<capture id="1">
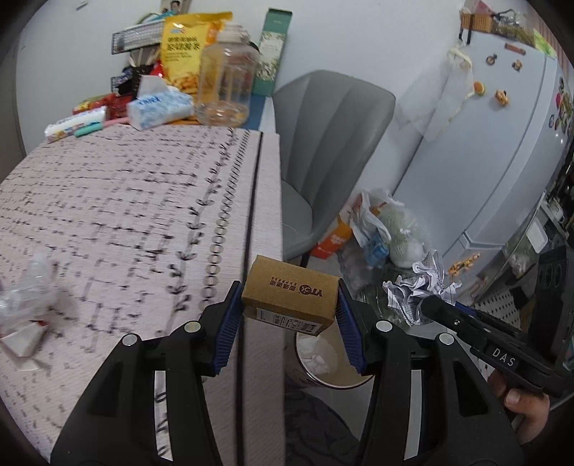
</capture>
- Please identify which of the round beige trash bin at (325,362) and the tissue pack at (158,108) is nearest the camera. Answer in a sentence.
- Depth-wise, of the round beige trash bin at (325,362) and the tissue pack at (158,108), the nearer is the tissue pack.
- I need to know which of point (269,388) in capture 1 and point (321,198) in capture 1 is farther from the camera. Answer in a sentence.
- Of point (269,388) in capture 1 and point (321,198) in capture 1, the more remote from the camera is point (321,198) in capture 1.
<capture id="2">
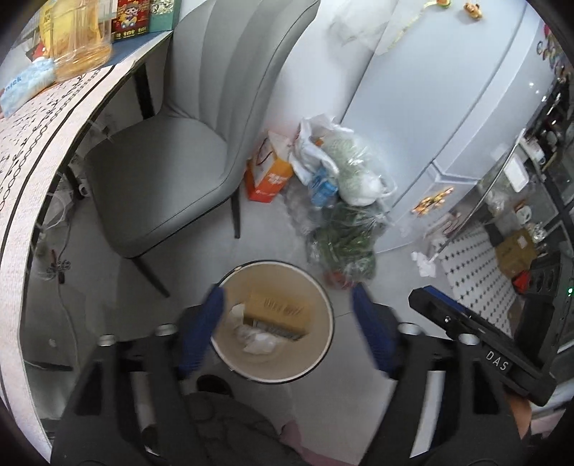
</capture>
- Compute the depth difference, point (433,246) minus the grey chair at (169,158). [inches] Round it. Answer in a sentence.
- The difference in camera distance, point (433,246) minus the grey chair at (169,158), is 29 inches.
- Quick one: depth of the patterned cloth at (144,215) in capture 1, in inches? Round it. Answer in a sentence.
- The camera sees the patterned cloth at (144,215) in capture 1 at a depth of 8 inches.
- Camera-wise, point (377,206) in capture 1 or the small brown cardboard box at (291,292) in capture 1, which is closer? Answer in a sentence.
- Of point (377,206) in capture 1 and the small brown cardboard box at (291,292) in capture 1, the shallower in depth is the small brown cardboard box at (291,292) in capture 1.
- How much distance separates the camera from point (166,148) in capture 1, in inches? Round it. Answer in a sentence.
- The picture puts point (166,148) in capture 1 at a depth of 12 inches.
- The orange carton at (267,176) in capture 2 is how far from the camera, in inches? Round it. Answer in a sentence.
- Relative to the camera, the orange carton at (267,176) in capture 2 sits at a depth of 35 inches.
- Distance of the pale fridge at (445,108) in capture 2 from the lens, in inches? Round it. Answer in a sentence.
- Seen from the camera, the pale fridge at (445,108) in capture 2 lies at a depth of 18 inches.
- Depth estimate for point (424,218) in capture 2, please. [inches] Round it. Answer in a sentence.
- Point (424,218) in capture 2 sits 32 inches from the camera.
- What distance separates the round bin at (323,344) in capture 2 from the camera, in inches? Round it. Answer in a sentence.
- The round bin at (323,344) in capture 2 appears at a camera distance of 15 inches.
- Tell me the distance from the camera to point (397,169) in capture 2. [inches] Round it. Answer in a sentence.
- The distance between the lens and point (397,169) in capture 2 is 27 inches.
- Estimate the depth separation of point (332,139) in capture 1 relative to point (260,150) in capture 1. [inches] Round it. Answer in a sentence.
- The depth of point (332,139) in capture 1 minus the depth of point (260,150) in capture 1 comes out to 11 inches.
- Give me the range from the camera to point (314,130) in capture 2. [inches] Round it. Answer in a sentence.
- In camera coordinates, point (314,130) in capture 2 has a depth of 33 inches.
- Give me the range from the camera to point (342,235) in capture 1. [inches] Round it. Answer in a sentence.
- Point (342,235) in capture 1 has a depth from the camera of 42 inches.
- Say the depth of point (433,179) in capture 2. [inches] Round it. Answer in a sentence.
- The picture puts point (433,179) in capture 2 at a depth of 22 inches.
